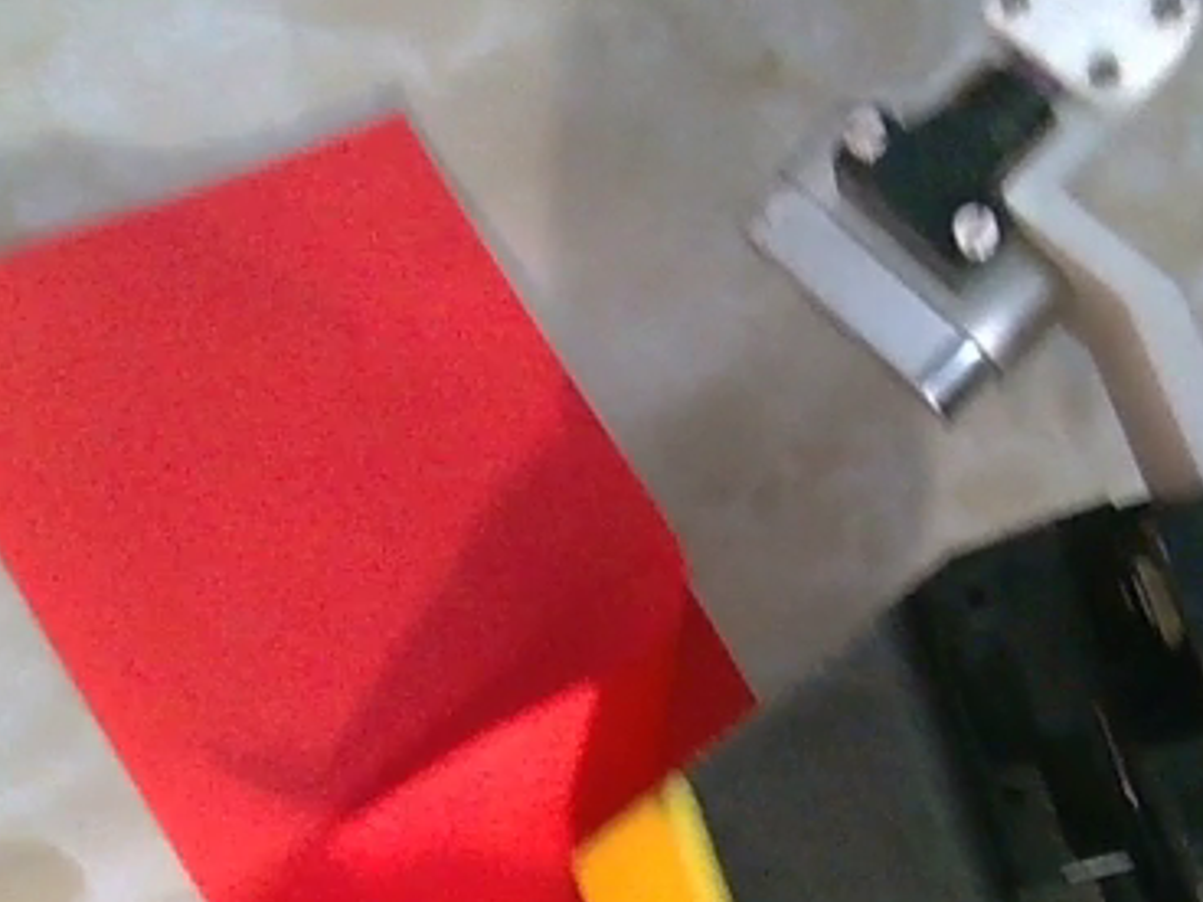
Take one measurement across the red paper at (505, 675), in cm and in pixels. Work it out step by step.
Actual size: about 9.6 cm
Edge pixels: (184, 862), (682, 574)
Size in pixels = sqrt((682 - 184)^2 + (862 - 574)^2) = 575 px
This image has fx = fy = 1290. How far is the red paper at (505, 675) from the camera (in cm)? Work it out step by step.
Distance from the camera = focal length * actual size / size in pixels = 1290 * 9.6 / 575 = 21.5 cm
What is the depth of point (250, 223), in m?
0.215
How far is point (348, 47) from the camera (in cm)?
22.9
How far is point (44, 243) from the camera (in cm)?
20.2
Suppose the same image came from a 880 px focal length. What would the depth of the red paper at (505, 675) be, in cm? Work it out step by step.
Distance from the camera = focal length * actual size / size in pixels = 880 * 9.6 / 575 = 14.7 cm
